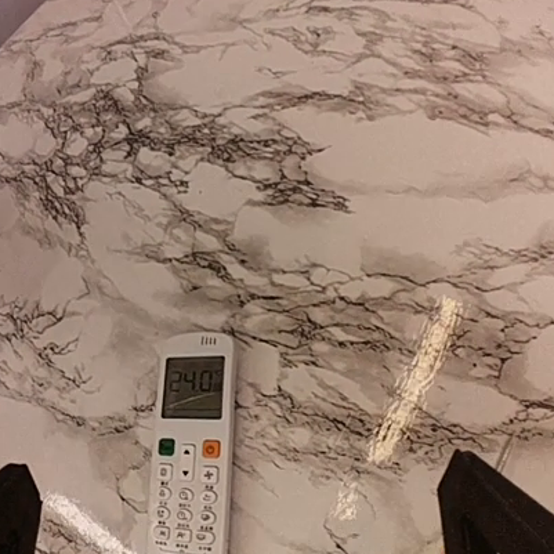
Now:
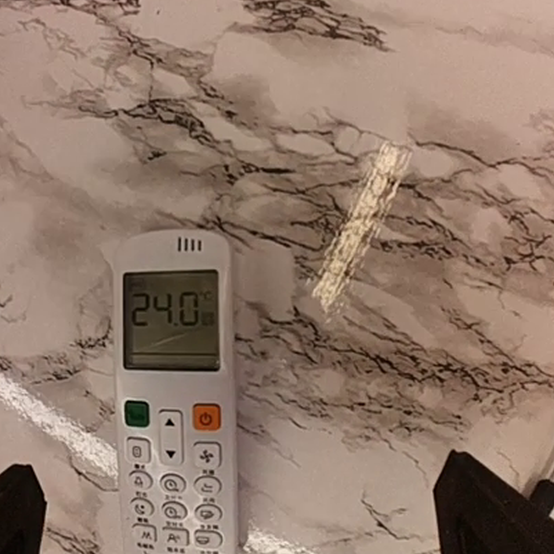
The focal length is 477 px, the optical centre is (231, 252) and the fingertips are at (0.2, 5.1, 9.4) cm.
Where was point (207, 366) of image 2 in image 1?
[214, 416]
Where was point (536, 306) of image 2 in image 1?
[458, 381]
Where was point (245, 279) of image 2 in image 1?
[246, 367]
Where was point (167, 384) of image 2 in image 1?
[188, 427]
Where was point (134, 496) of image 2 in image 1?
[158, 505]
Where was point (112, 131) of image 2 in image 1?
[167, 272]
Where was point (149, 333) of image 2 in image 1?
[179, 396]
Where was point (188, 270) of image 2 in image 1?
[207, 356]
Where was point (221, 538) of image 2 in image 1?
[214, 536]
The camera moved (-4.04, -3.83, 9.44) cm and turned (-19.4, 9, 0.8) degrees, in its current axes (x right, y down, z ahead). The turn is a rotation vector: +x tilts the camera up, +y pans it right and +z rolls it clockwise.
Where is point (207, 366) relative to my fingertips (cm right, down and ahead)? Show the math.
In image 1: (214, 416)
Lens distortion: small
Without the rotation = (214, 416) rotated by (19.4, -9, -0.8) degrees = (141, 250)
Shift in y = 250 - 366 = -116 px
Pixels from centre = 250 - 252 = -2 px
Depth = (focal length · move down - pixels from centre · move ahead) / shift = (477 · (-3.83) - (-2) · 9.44) / (-116) = (-1826.91 - (-18.88)) / (-116) = -1808.03 / (-116) = 15.6 cm
Right of the camera = (x - centre x) · depth / focal length = (207 - 231) · 15.6 / 477 = -0.8 cm
Down from the camera = (y - centre y) · depth / focal length = (366 - 252) · 15.6 / 477 = 3.7 cm
Offset = (right, down, depth) - fingertips = (-0.8, 3.7, 15.6) - (0.2, 5.1, 9.4) = (-1.0, -1.4, 6.2) cm
Between the fingers? no
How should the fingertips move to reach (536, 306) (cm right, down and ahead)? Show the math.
In image 1: (458, 381)
Lens distortion: too large to triangulate
Estimated depth ≈ 17.0 cm
Right of the camera ≈ 12.7 cm
Down from the camera ≈ 2.2 cm
Offset = (right, down, depth) - fingertips = (12.7, 2.2, 17.0) - (0.2, 5.1, 9.4) = (12.5, -2.9, 7.6) cm
Between the fingers? no
